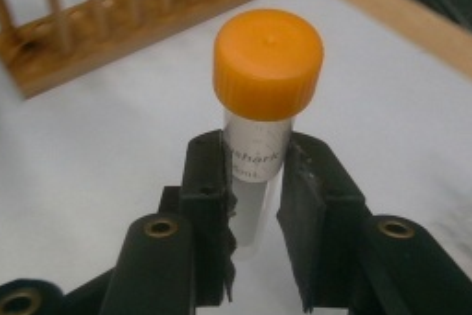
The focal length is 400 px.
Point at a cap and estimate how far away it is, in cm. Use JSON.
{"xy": [268, 50], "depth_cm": 7.3}
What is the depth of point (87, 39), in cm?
32.1
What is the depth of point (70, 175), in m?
0.26
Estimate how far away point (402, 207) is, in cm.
26.2
